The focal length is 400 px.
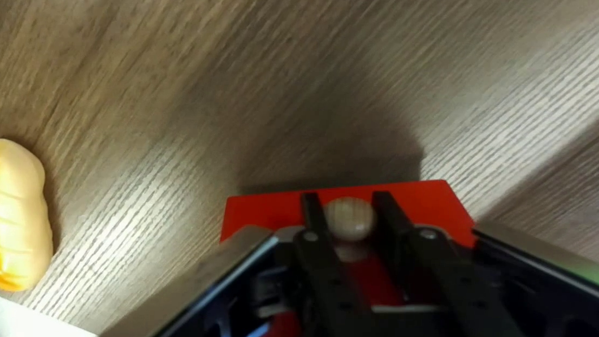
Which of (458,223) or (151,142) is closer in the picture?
(458,223)

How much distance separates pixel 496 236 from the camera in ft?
0.408

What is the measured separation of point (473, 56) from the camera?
19.0 cm

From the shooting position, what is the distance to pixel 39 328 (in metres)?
1.267

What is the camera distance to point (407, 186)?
0.640ft

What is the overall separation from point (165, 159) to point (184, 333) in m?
0.143

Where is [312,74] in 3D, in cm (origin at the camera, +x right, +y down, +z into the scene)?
(0.6, -4.5, 19.2)

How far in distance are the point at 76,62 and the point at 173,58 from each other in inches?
1.81

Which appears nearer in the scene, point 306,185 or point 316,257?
point 316,257

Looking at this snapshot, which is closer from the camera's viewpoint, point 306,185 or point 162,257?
point 306,185

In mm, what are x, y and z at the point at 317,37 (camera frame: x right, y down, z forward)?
(8, -60, 184)

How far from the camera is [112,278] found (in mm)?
257

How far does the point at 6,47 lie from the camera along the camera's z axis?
0.589 feet

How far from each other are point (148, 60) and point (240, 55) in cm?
4.3

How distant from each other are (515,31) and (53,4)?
0.206 m

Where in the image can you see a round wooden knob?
(349,220)

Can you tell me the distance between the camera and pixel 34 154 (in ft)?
0.683

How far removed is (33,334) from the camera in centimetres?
128.0
